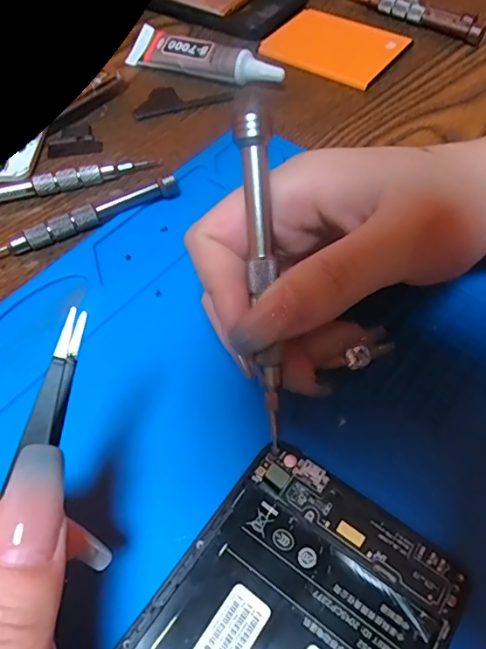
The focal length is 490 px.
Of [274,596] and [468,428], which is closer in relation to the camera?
[274,596]

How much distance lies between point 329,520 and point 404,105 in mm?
241

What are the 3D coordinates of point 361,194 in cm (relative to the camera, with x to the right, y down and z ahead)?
(3.5, -3.9, 14.5)

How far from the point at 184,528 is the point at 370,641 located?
6.3 cm

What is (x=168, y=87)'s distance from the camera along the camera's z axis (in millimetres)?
302

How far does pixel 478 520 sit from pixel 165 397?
0.373ft

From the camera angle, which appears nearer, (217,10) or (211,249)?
(211,249)

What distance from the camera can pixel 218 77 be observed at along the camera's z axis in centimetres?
29.5

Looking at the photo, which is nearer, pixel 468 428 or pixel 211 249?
pixel 211 249

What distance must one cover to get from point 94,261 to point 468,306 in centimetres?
16.3

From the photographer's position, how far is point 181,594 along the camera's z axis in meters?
0.143

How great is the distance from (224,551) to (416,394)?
89mm

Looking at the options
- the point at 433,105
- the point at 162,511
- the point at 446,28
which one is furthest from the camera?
the point at 446,28

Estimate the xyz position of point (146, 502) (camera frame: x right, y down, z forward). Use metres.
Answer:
(-0.032, 0.060, 0.164)

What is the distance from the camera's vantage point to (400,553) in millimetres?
147

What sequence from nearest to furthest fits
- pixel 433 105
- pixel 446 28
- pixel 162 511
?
pixel 162 511, pixel 433 105, pixel 446 28

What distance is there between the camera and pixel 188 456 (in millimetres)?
172

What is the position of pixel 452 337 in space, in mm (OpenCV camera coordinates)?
(84, 5, 195)

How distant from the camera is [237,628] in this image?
0.455ft

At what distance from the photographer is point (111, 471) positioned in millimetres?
169

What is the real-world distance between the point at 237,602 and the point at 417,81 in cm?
29.8

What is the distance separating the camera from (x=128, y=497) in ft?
0.541

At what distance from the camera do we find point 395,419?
17.6 cm
